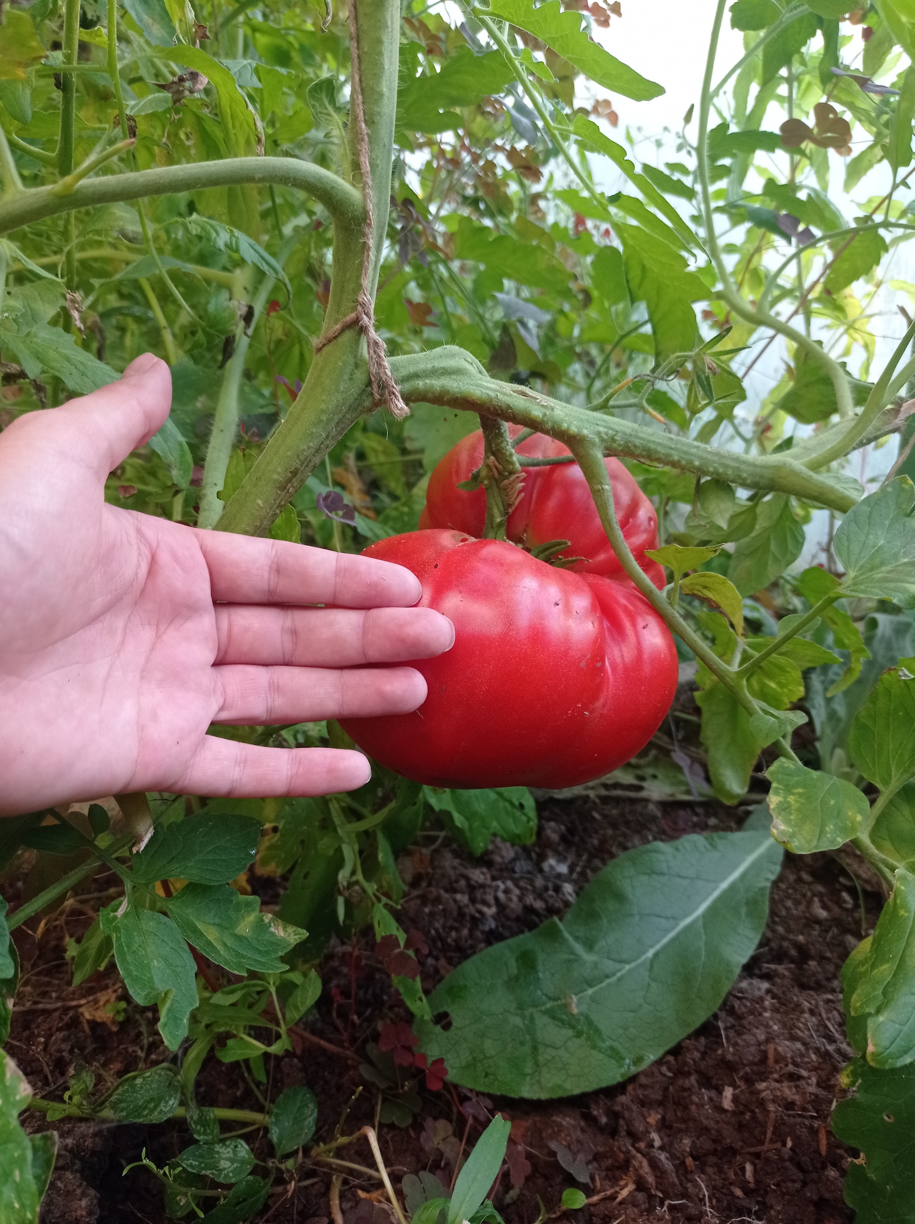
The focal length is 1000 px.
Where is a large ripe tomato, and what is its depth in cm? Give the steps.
Location: (524, 670)
Opposite edges: (343, 721), (675, 682)
Apparent span = √((675 − 343)² + (721 − 682)²) = 334 px
Real span ≈ 12.1 cm
Depth = focal length × real span / apparent span = 1000 × 12.1 / 334 = 36.2 cm
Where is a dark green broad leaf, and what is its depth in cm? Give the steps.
Location: (609, 969)
Opposite edges: (450, 1075), (781, 857)
Apparent span = √((781 − 450)² + (1075 − 857)²) = 396 px
Real span ≈ 17.8 cm
Depth = focal length × real span / apparent span = 1000 × 17.8 / 396 = 44.9 cm
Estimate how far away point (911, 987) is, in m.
0.32
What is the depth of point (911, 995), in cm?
31.7
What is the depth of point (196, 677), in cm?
35.7
